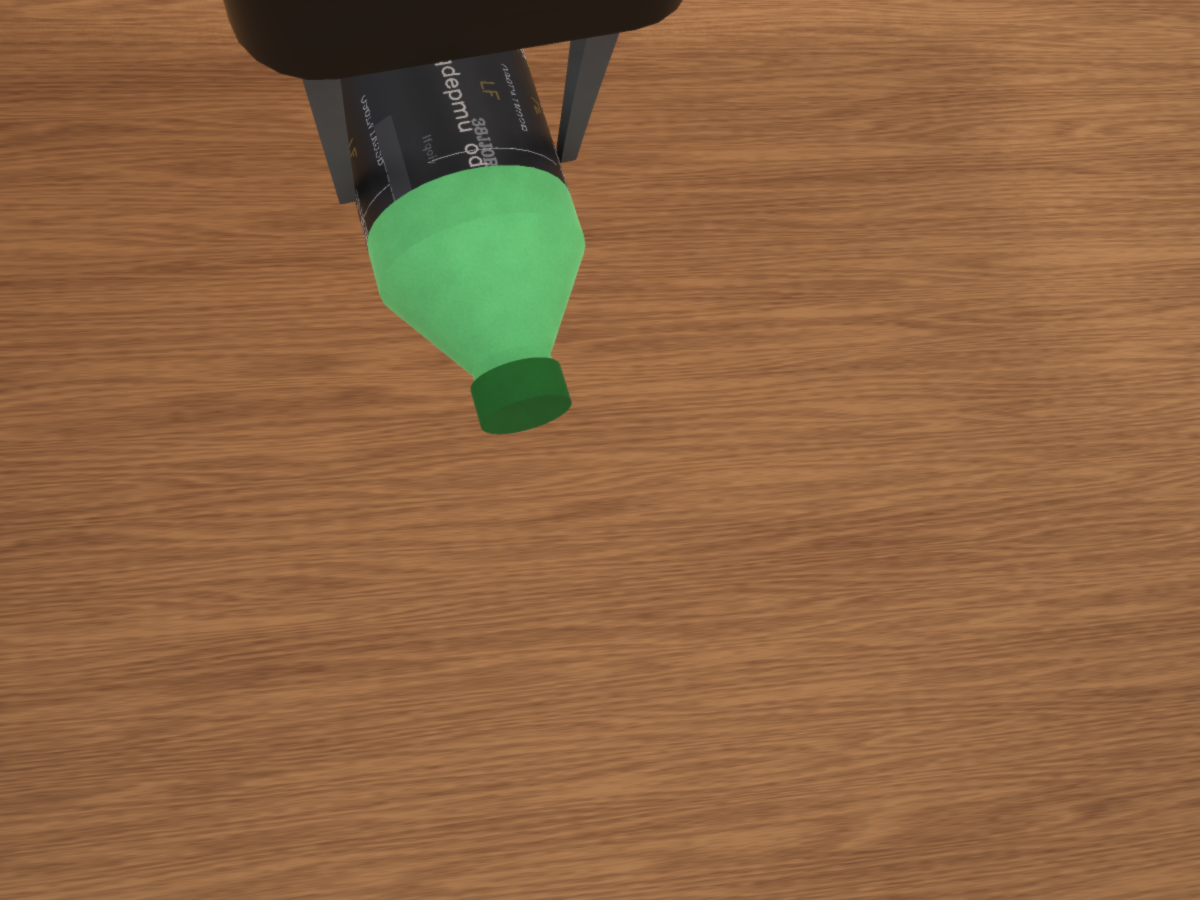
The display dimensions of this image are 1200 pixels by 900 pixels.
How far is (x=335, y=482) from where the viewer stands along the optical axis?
3.824 ft

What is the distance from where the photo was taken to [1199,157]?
1450mm

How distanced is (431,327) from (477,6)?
0.388 feet

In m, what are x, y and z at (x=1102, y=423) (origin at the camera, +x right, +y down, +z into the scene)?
(0.584, -0.031, 1.308)

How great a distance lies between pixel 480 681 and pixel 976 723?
0.52 metres

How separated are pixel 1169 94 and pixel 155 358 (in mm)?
1303

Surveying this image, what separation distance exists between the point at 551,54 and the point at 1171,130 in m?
0.81

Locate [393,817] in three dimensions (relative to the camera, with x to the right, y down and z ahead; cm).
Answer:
(-19.6, 35.0, 107.1)

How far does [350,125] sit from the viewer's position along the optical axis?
0.36m

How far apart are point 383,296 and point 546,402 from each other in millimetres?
65

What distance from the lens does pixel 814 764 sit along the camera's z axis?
1.14m

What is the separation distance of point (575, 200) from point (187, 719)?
2.291 feet

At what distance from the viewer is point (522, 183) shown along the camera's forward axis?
0.35 meters

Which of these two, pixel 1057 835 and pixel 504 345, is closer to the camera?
pixel 504 345

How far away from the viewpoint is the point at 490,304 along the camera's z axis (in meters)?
0.35

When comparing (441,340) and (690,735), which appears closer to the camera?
(441,340)

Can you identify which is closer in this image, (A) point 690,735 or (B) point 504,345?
(B) point 504,345

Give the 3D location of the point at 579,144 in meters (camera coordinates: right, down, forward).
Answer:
(-0.007, -0.102, 0.375)

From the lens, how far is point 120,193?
1236mm

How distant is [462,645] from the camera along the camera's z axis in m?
1.13

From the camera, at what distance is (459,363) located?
0.36m
